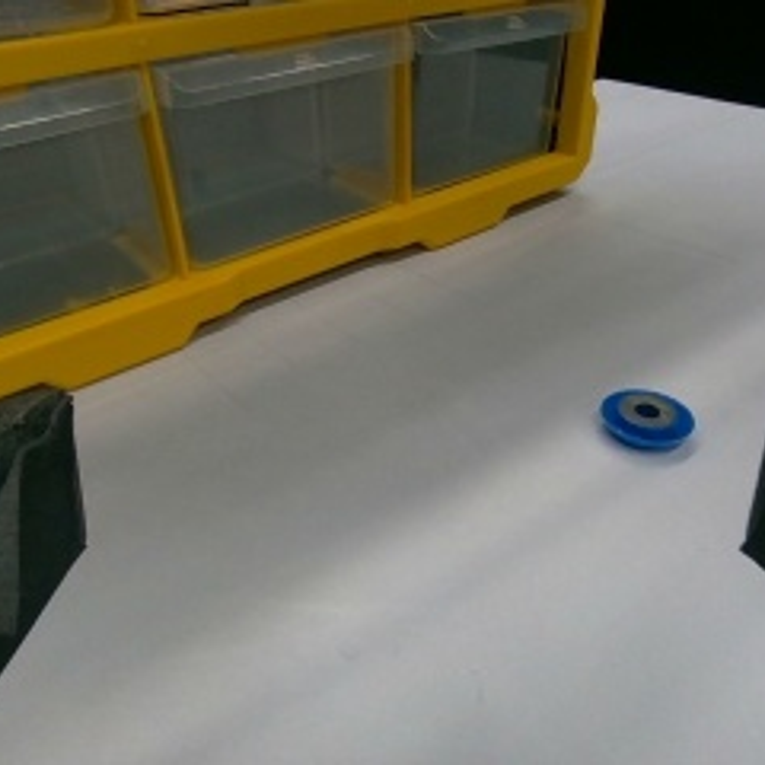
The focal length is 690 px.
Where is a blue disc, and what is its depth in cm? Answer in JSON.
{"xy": [648, 422], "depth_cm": 22.1}
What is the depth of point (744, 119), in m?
0.527
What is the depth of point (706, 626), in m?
0.165
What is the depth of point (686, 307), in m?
0.295
